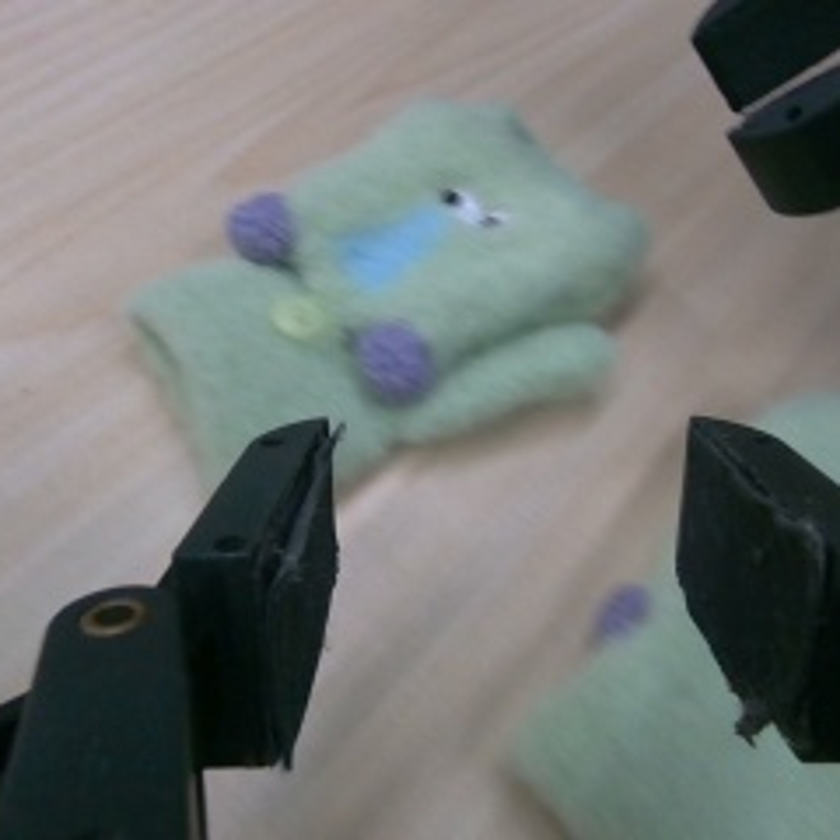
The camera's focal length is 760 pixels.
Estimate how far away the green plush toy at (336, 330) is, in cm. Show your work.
True span ≈ 10.6 cm
Edges: (181, 408), (601, 199)
Span in the image = √((601 - 181)² + (408 - 199)²) = 469 px
Depth = focal length · true span / span in the image = 760 · 10.6 / 469 = 17.2 cm
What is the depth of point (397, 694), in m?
0.14
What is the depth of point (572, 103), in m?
0.23
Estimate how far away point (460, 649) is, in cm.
14.8
